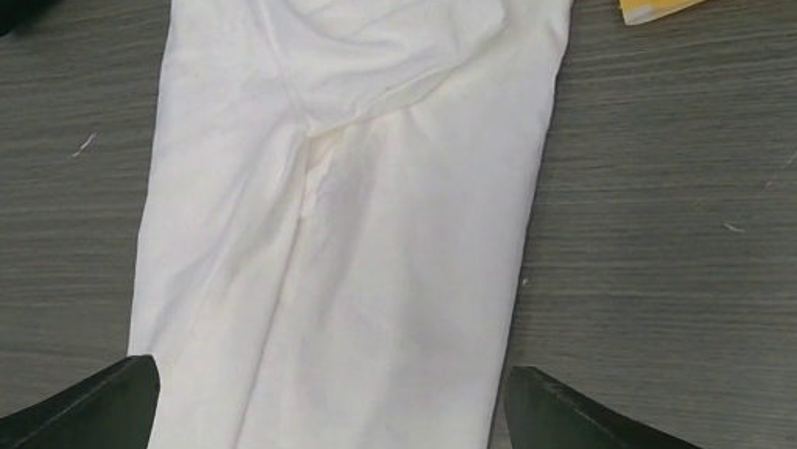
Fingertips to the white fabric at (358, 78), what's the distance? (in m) 0.224 m
